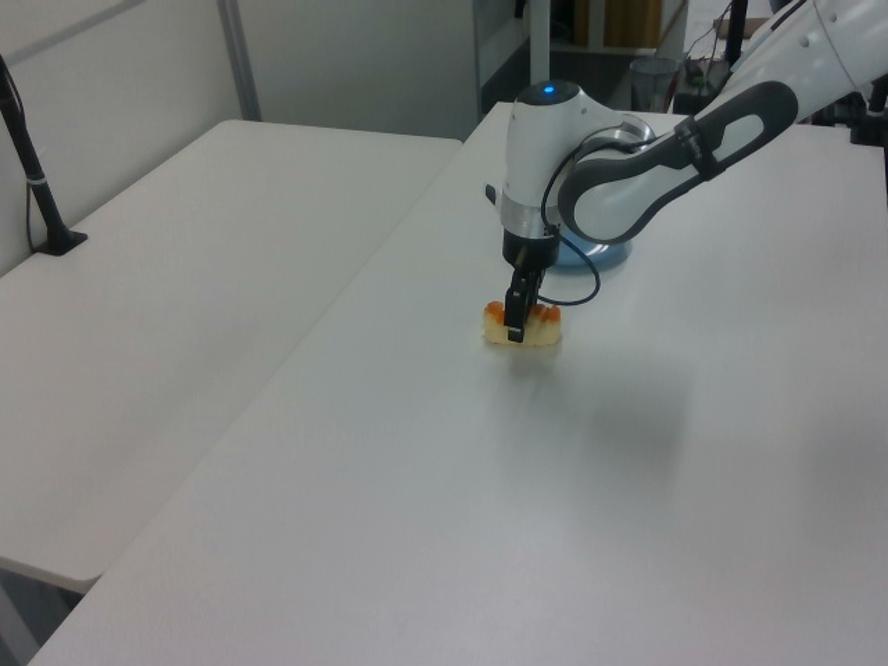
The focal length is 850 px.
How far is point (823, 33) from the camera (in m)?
0.808
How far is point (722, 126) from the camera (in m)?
0.840
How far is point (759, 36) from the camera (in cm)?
85.3
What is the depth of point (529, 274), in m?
1.092
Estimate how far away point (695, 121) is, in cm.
85.4
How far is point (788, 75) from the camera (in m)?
0.822
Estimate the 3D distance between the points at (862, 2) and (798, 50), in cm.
6.6
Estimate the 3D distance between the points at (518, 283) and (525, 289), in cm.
1.3
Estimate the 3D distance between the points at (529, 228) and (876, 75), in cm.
40.1
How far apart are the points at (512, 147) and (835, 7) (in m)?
0.357
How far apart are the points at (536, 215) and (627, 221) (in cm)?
14.9
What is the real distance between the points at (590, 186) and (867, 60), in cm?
28.5
